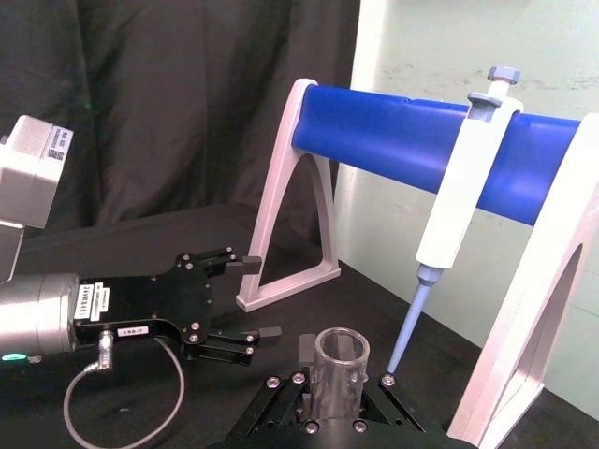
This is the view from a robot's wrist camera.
**Question:** What's the distance from my viewpoint to the surface at [552, 314] (mm)?
**Answer:** 307

**Question:** How far from the camera would you say the surface at [461, 287] is (mm)?
**Answer:** 766

**Question:** Do you have the test tube in sight?
**Answer:** yes

